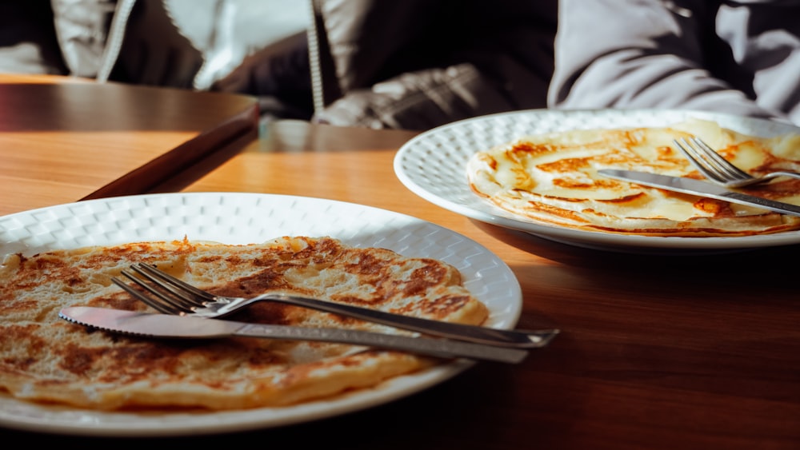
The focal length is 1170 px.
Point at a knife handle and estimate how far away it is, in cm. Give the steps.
Pixel: (387, 343)
Edge pixels: (238, 328), (526, 355)
Size in pixels = √((526 - 238)² + (355 - 328)²) = 289 px
Actual size ≈ 11.5 cm
Distance from the camera = focal length · actual size / size in pixels = 1170 · 11.5 / 289 = 46.6 cm
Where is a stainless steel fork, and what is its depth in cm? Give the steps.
Pixel: (221, 308)
Edge pixels: (112, 279), (554, 336)
Size in pixels = √((554 - 112)² + (336 - 279)²) = 446 px
Actual size ≈ 19.6 cm
Distance from the camera = focal length · actual size / size in pixels = 1170 · 19.6 / 446 = 51.4 cm
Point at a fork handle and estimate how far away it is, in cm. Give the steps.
Pixel: (420, 322)
Edge pixels: (252, 298), (547, 341)
Size in pixels = √((547 - 252)² + (341 - 298)²) = 298 px
Actual size ≈ 12.2 cm
Distance from the camera = focal length · actual size / size in pixels = 1170 · 12.2 / 298 = 47.9 cm
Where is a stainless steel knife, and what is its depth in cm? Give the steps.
Pixel: (270, 330)
Edge pixels: (58, 314), (526, 354)
Size in pixels = √((526 - 58)² + (354 - 314)²) = 470 px
Actual size ≈ 19.6 cm
Distance from the camera = focal length · actual size / size in pixels = 1170 · 19.6 / 470 = 48.8 cm
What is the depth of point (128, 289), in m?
0.527
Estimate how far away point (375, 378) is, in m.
0.461
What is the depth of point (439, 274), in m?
0.560
